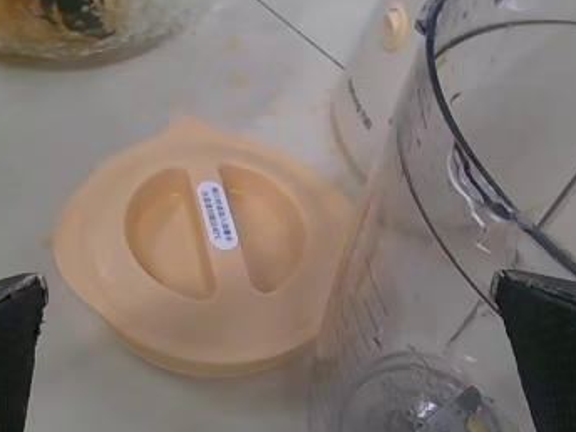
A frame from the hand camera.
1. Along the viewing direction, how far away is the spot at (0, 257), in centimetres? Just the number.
28.0
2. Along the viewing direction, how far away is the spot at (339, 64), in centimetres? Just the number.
43.1
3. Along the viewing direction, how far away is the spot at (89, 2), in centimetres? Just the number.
33.9
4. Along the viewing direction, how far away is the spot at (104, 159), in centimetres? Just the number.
33.2
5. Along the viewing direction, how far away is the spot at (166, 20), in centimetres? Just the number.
39.1
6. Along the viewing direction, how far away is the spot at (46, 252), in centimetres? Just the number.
28.7
